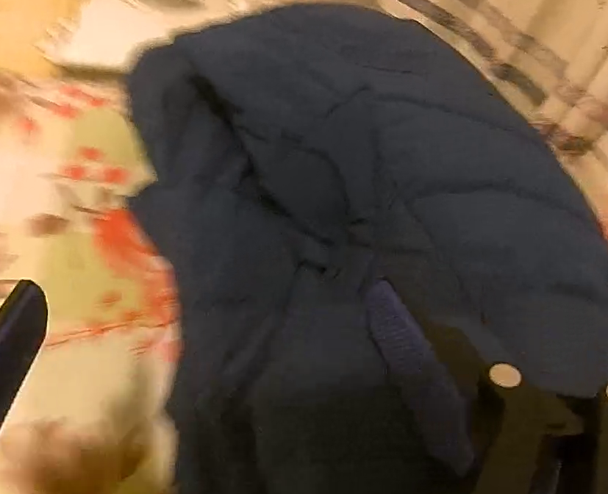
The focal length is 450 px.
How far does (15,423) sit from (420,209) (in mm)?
187

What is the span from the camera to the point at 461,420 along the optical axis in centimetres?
7.5

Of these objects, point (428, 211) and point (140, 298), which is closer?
point (428, 211)

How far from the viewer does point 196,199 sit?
0.187 m

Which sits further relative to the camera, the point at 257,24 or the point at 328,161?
the point at 257,24

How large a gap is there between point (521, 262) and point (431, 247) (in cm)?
4.2

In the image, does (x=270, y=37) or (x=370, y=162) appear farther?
(x=270, y=37)

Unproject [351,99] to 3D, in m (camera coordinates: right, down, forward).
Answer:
(0.024, -0.068, 0.206)

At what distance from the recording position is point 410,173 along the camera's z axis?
189 millimetres

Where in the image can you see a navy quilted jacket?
(365,240)

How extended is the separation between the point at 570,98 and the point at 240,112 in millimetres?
517

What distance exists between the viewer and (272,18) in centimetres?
23.7

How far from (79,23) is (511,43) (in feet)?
2.454

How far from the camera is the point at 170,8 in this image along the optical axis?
2.523 ft

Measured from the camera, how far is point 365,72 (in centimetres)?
22.3

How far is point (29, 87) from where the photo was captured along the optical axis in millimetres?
274

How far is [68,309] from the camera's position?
19.4cm

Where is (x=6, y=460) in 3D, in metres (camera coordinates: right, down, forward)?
(-0.111, 0.094, 0.140)
